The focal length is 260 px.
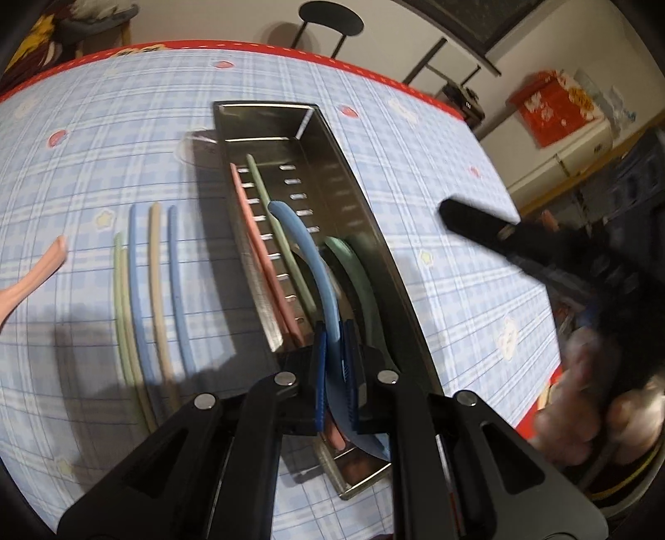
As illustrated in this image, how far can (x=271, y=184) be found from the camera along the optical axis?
7.77 inches

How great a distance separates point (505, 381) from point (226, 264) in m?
0.334

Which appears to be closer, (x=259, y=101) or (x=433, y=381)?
(x=433, y=381)

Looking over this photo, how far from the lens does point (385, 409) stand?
0.217 feet

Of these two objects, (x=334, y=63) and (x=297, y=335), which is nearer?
(x=297, y=335)

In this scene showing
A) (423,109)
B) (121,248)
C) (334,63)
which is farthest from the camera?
(423,109)

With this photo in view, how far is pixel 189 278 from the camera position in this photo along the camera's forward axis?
0.146 meters

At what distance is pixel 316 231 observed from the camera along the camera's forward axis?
0.199 m

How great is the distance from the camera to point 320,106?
0.883ft

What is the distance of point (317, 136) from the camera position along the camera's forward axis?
0.666ft

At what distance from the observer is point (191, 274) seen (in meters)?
0.147

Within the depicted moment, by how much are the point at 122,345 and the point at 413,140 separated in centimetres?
40.4

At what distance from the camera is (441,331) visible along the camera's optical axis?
0.727ft

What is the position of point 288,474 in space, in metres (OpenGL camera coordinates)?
(-0.029, -0.136, -0.125)

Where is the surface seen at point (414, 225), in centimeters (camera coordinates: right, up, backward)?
(8.5, 4.3, -25.6)

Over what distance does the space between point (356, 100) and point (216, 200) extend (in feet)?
0.856

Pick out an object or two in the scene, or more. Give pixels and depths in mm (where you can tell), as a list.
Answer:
- green chopstick (282, 236)
- blue spoon (309, 258)
- black stool (330, 18)
- green spoon (353, 266): 179 mm
- long perforated tray (374, 232): 173 mm
- pink spoon (37, 270)

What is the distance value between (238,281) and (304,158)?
131 mm
